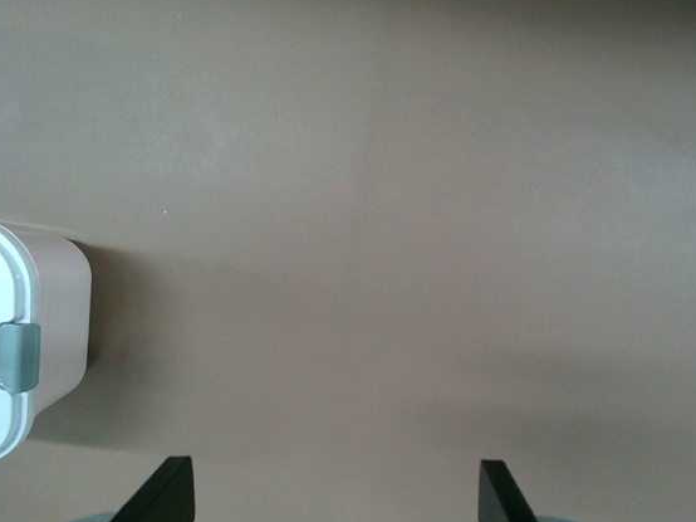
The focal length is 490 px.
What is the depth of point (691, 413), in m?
0.60
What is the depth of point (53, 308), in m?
0.49
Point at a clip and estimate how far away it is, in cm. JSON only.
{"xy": [16, 355], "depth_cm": 44.1}
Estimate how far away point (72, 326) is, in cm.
53.7
